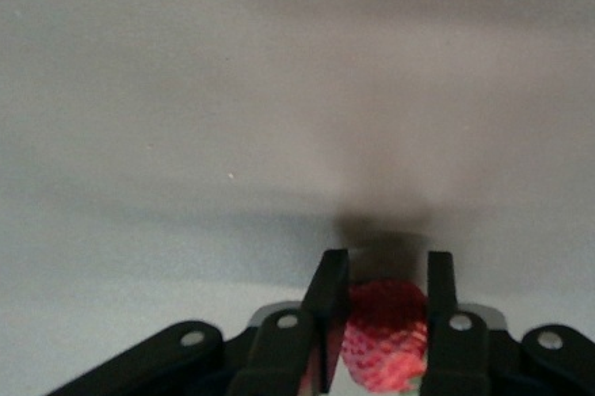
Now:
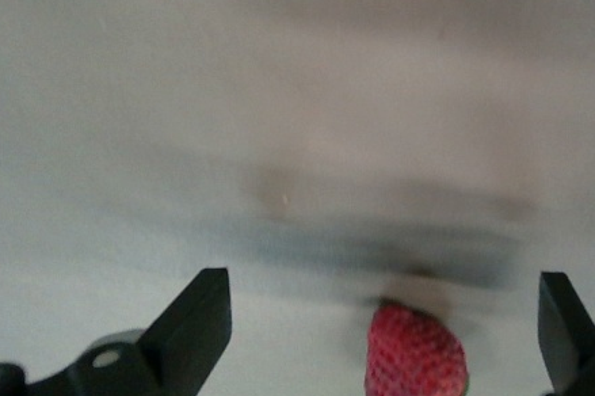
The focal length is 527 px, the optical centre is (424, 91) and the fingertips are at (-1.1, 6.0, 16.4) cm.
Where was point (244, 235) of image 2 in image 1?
[230, 228]
